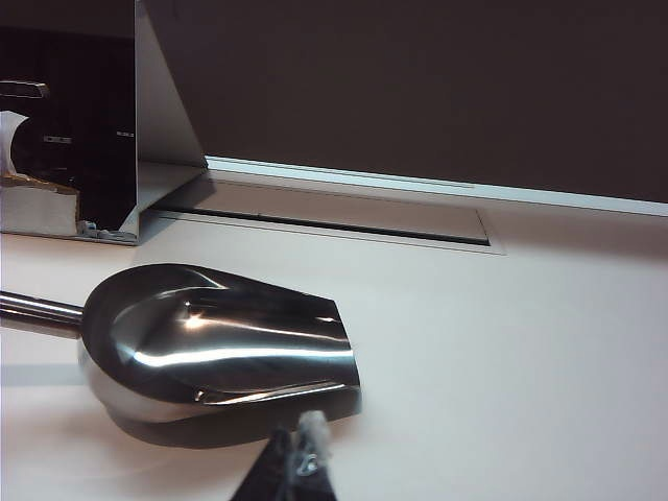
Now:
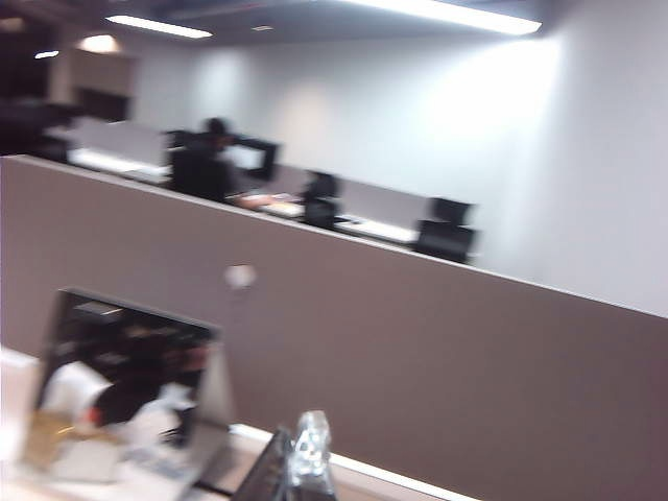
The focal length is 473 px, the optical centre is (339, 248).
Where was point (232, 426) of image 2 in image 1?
[207, 161]
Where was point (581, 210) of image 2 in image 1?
out of view
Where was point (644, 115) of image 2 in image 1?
out of view
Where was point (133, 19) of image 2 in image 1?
out of view
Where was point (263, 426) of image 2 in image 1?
[243, 155]
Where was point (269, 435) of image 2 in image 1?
[253, 165]
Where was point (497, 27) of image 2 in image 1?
out of view
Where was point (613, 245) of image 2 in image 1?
out of view
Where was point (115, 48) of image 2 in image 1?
out of view
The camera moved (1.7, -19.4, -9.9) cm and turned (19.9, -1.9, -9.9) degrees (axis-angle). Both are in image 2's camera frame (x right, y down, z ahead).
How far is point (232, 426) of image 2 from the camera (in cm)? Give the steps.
Same point in image 1: (207, 161)
Lens distortion: small
With the camera's turn undone = (207, 161) rotated by (-19.9, 1.9, 9.9) degrees = (228, 306)
Shift in y = 306 − 426 = -120 px
Pixels from centre = 306 − 248 = 58 px
Depth = (focal length × move down − pixels from centre × move ahead) ÷ shift = (473 × (-19.4) − 58 × (-9.9)) ÷ (-120) = (-9176.2 − (-574.2)) ÷ (-120) = -8602 ÷ (-120) = 71.7 cm
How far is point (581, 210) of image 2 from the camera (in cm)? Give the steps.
Same point in image 1: out of view, so can't triangulate
Estimated depth ≈ 201.8 cm
